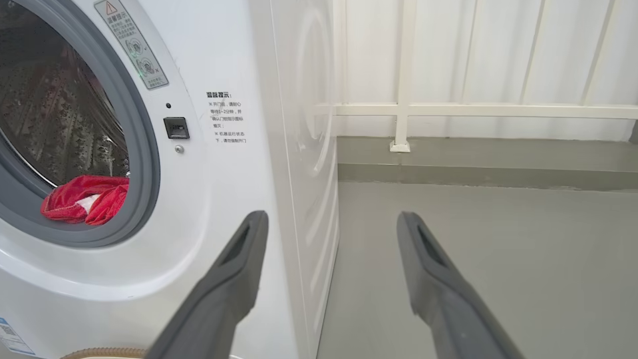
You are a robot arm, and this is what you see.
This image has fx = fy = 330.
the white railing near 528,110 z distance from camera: 44.6 in
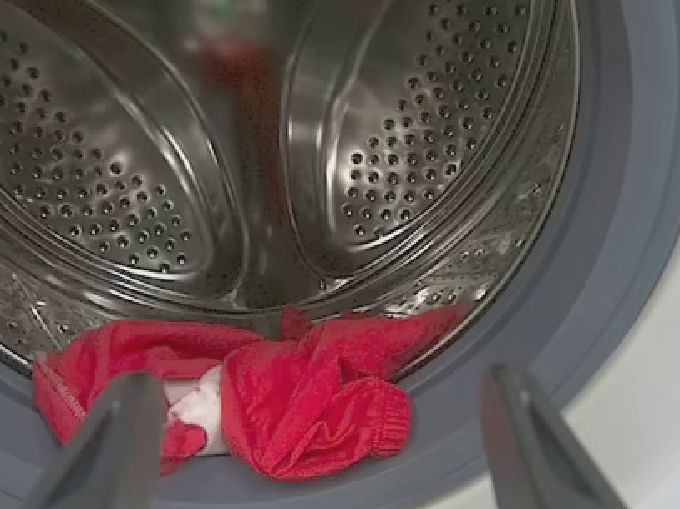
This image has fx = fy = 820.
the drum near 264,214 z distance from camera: 26.5 in
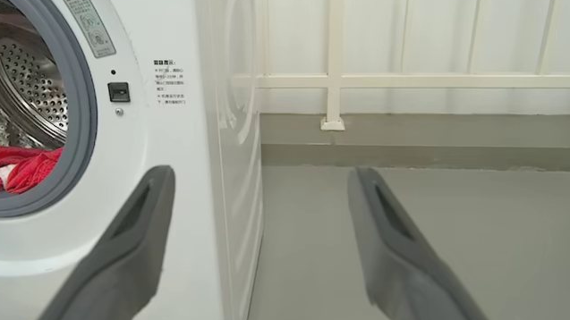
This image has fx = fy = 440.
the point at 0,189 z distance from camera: 22.4 in
